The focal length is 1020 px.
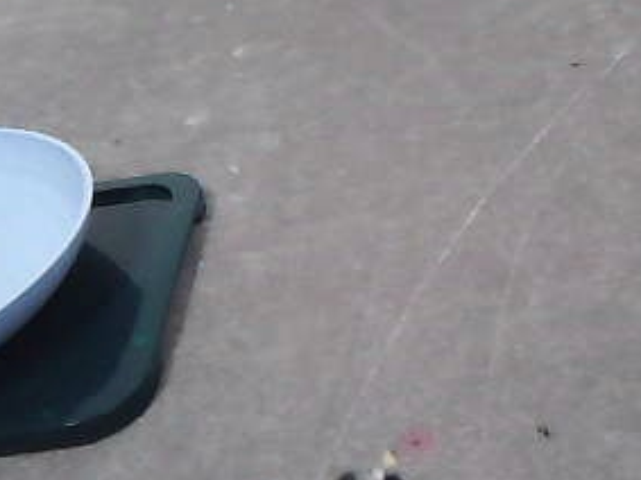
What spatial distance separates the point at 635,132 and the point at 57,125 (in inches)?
11.55

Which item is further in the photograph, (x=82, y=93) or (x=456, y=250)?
(x=82, y=93)

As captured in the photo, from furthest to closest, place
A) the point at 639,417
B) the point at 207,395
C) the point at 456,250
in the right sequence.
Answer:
the point at 456,250
the point at 207,395
the point at 639,417

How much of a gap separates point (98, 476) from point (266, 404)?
56mm

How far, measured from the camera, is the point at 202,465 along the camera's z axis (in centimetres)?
30.7

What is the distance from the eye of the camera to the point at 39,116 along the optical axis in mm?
560

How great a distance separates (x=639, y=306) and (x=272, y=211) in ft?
0.530

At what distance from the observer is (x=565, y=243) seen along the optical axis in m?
0.366

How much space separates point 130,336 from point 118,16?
0.367 metres

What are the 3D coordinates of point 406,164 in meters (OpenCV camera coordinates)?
(0.037, -0.032, 0.438)

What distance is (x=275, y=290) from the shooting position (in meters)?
0.377

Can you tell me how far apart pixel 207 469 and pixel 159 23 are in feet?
1.331

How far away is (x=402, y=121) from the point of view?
473mm

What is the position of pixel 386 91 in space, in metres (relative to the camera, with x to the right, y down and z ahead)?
(0.032, -0.073, 0.505)

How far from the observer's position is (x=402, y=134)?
18.18 inches

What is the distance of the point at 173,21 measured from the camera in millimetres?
649

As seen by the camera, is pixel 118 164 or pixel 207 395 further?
pixel 118 164

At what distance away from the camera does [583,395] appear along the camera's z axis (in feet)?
0.977

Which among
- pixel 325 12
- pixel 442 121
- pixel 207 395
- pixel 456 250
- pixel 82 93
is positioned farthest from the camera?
pixel 325 12

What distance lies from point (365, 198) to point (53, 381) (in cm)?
14.7

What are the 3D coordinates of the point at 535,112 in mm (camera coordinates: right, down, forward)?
(96, -57, 456)

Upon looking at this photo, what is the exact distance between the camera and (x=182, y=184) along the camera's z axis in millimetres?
441
